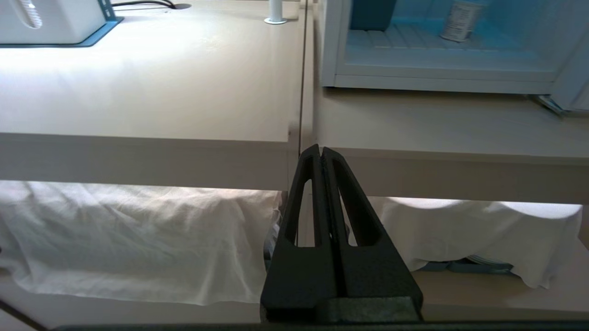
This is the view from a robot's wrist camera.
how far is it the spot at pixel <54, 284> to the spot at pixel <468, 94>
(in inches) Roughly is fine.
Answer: approximately 40 inches
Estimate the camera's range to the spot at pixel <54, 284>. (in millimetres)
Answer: approximately 763 millimetres
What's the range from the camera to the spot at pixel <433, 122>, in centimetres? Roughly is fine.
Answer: approximately 43 centimetres
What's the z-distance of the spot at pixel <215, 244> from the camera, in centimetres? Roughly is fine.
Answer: approximately 72 centimetres
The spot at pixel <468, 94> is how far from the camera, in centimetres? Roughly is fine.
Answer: approximately 49 centimetres
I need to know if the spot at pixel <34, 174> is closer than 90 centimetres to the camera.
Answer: yes
